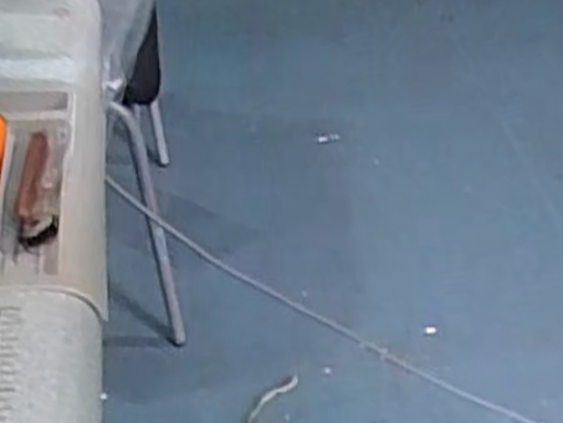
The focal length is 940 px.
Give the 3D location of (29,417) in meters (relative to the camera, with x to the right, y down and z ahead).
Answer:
(-0.109, 0.090, 0.398)

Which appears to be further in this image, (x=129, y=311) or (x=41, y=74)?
(x=129, y=311)

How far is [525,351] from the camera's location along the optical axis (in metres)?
1.372

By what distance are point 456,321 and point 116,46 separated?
664 mm

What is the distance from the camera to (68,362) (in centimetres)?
43.2

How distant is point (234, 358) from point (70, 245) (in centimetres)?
89.0

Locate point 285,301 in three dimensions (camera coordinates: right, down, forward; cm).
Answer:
(0.5, 13.6, 141.7)

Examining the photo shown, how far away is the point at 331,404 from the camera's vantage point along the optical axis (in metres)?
1.283

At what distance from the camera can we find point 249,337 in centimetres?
137.9

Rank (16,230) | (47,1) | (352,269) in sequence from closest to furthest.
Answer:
(16,230)
(47,1)
(352,269)

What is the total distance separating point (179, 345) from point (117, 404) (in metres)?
0.140

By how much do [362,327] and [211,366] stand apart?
233mm

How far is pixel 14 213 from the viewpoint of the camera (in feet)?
1.640

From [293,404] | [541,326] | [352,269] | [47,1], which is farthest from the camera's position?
[352,269]

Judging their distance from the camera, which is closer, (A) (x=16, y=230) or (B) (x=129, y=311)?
(A) (x=16, y=230)

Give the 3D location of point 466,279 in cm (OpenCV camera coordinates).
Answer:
(29.1, 10.7, 152.3)

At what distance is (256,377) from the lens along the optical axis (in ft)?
4.342

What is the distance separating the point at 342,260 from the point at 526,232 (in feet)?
1.021

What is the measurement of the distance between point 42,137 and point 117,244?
883 mm

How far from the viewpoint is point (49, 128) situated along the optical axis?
55.7 cm

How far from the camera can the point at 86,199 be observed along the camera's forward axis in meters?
0.512

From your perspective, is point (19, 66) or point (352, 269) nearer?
point (19, 66)

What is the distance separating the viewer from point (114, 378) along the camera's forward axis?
128.5 centimetres
